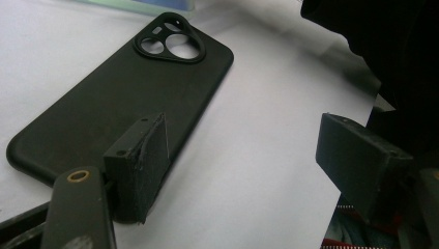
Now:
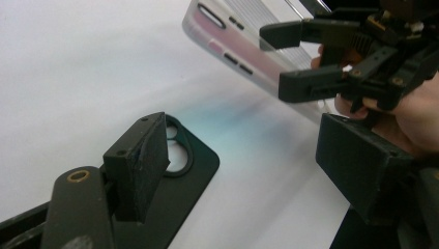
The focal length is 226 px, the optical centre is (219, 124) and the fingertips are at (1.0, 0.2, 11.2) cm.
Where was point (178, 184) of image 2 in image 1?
[194, 69]
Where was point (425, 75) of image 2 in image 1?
out of view
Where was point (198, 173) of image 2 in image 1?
[211, 63]
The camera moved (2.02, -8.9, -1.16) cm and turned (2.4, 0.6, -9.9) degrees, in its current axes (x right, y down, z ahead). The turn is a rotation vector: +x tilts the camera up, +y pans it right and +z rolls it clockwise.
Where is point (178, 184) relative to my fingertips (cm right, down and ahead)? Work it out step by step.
In image 1: (194, 69)
Lens distortion: small
With the camera's turn undone = (194, 69) rotated by (-2.4, -0.6, 9.9) degrees = (201, 75)
Disparity in y = 75 - 184 = -109 px
Pixels from centre = 75 - 124 = -49 px
Depth = (focal length * move down - pixels from centre * move ahead) / disparity = (226 * (-8.9) - (-49) * (-1.16)) / (-109) = (-2011.4 - 56.84) / (-109) = -2068.24 / (-109) = 19.0 cm
Right of the camera = (x - centre x) * depth / focal length = (178 - 219) * 19.0 / 226 = -3.4 cm
Down from the camera = (y - centre y) * depth / focal length = (184 - 124) * 19.0 / 226 = 5.0 cm
From the fingertips = (right, down, depth) - fingertips = (-3.4, 5.0, 19.0) - (1.0, 0.2, 11.2) = (-4.4, 4.8, 7.8) cm
Would closing now pinch that exact spot? no
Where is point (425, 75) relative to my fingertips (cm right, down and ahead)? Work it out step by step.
In image 1: out of view, so can't triangulate
Depth: about 15.6 cm
Right of the camera: about 14.4 cm
Down from the camera: about -3.5 cm
From the fingertips = (right, down, depth) - fingertips = (14.4, -3.5, 15.6) - (1.0, 0.2, 11.2) = (13.4, -3.7, 4.4) cm
Would closing now pinch that exact spot? no
